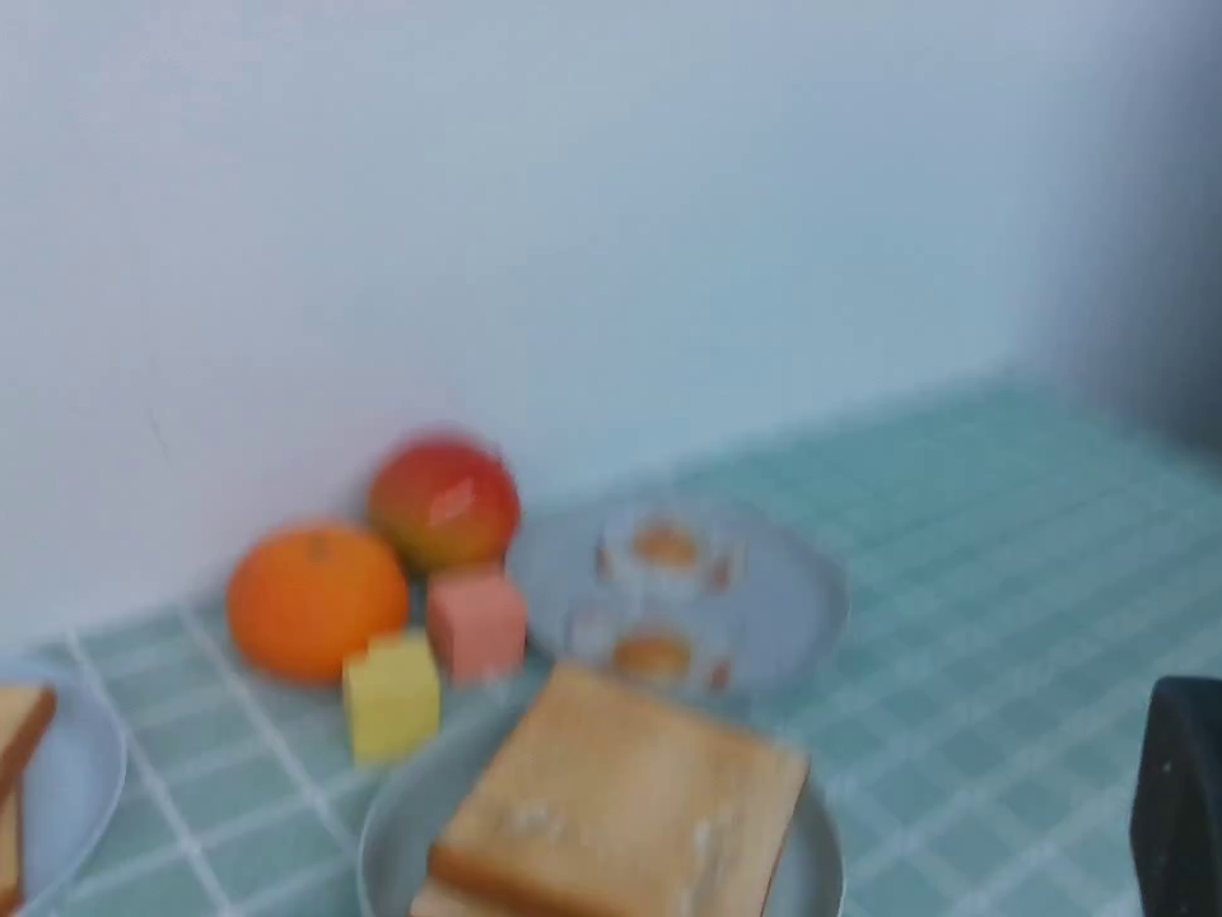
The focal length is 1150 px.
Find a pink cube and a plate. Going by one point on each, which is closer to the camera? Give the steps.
Pink cube: pixel (474, 600), depth ≈ 54.7 cm
Plate: pixel (423, 791), depth ≈ 47.5 cm
Compare the depths: 47.5 < 54.7
Closer: plate
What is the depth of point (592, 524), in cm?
69.1
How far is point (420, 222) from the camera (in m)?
0.560
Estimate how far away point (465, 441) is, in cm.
60.2
